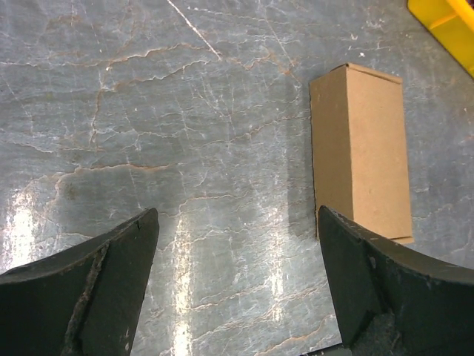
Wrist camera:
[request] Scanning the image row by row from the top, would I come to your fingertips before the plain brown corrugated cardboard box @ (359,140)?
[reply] No.
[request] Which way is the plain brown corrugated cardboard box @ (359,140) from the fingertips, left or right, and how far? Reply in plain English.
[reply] 11.8 cm right, approximately.
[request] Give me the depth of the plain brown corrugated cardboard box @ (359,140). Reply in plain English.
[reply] It's roughly 28.2 cm from the lens.
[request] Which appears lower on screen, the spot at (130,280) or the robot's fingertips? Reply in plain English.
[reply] In the 2D image, the spot at (130,280) appears lower than the robot's fingertips.
